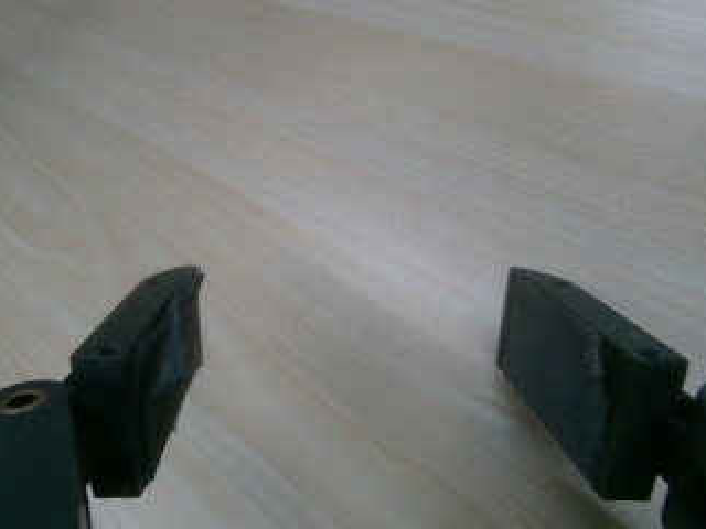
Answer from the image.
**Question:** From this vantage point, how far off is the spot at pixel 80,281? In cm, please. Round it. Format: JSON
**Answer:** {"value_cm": 16}

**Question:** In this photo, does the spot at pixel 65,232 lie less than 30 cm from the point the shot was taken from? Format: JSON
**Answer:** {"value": true}

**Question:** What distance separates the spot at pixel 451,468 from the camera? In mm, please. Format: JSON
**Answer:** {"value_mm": 113}

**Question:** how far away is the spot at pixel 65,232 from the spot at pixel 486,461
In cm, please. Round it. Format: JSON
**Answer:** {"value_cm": 17}

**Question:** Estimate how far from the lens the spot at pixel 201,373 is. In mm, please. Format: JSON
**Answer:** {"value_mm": 138}

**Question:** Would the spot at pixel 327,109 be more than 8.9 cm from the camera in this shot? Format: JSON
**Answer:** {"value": true}

